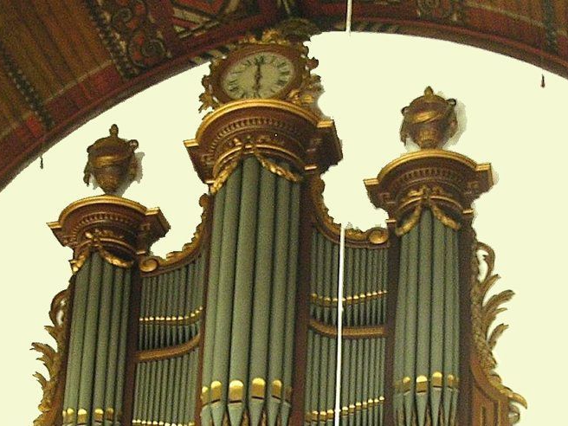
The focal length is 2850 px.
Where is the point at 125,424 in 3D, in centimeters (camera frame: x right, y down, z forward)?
(-74, 99, 1331)

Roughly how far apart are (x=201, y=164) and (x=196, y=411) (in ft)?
5.84

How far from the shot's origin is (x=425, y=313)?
505 inches

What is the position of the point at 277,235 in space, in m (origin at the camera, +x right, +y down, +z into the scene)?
(-0.03, 0.10, 13.33)

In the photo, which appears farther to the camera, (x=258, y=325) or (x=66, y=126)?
(x=66, y=126)

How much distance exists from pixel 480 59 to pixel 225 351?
256cm

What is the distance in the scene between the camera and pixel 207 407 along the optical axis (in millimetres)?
12719

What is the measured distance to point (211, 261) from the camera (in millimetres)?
13383

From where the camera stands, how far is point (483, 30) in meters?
14.7

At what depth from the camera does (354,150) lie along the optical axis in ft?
46.9

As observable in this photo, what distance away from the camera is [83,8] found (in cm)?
1493

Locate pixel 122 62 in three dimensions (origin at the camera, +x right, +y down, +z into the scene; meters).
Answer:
(-0.87, -0.81, 15.43)

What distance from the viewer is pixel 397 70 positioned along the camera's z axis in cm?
1467

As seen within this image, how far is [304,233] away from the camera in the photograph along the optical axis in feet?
44.4

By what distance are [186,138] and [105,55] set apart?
2.37 feet

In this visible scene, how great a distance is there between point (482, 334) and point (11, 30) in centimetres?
337

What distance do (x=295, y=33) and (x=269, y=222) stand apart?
6.58 feet

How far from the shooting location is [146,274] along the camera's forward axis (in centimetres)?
1403

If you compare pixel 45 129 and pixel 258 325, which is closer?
pixel 258 325

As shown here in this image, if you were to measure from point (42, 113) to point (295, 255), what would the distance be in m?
2.62

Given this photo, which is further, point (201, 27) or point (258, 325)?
point (201, 27)
